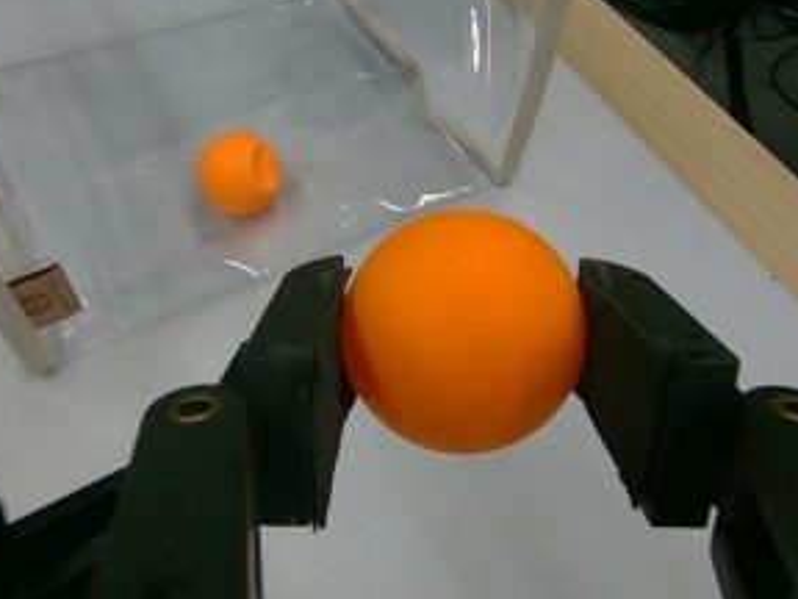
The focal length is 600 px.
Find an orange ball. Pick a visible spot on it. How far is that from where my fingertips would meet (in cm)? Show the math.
Where the fingertips would meet: at (459, 306), depth ≈ 11.2 cm
Orange ball: at (239, 167), depth ≈ 27.9 cm
Forward = object depth - fingertip depth = 27.9 - 11.2 = 16.7 cm
Right of the fingertips ≈ -8.8 cm
Down from the fingertips ≈ -5.4 cm
Distance = √(forward² + right² + down²) = √(16.7² + (-8.8)² + (-5.4)²) = 19.6 cm
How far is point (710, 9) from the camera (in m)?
1.415
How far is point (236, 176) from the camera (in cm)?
27.9
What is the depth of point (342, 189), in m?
0.322
